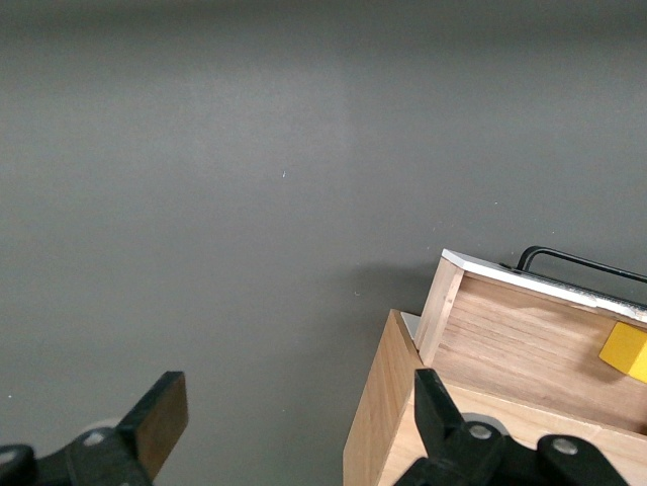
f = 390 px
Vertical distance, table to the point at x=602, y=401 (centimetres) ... 12
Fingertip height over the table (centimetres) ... 42
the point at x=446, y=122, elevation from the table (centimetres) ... 0
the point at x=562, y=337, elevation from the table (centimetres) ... 12
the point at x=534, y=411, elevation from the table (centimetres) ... 22
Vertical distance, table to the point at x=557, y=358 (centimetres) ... 12
